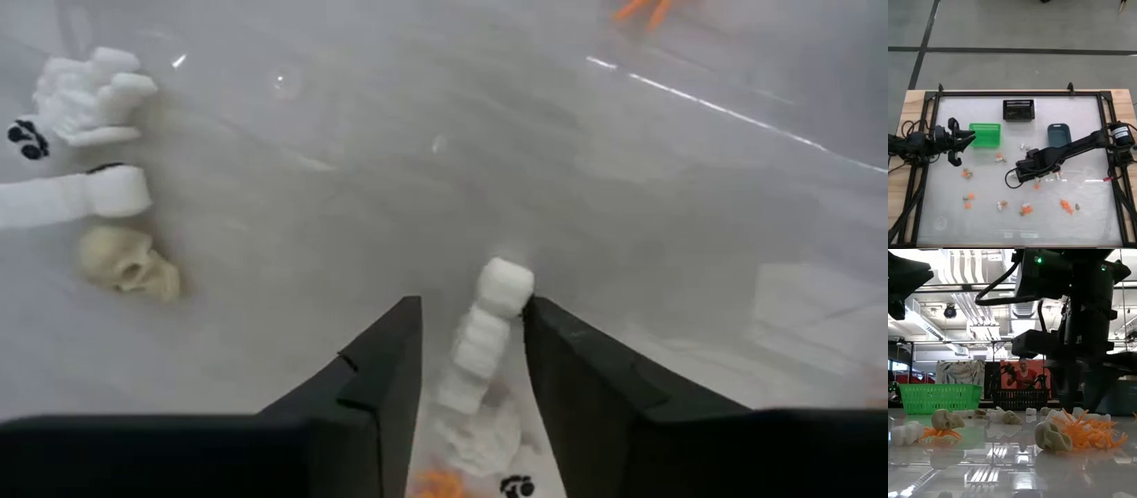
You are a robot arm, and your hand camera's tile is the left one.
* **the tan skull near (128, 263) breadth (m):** 0.016
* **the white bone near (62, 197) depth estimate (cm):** 10.1
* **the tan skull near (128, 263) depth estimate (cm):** 10.9
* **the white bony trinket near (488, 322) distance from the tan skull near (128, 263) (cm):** 8.9
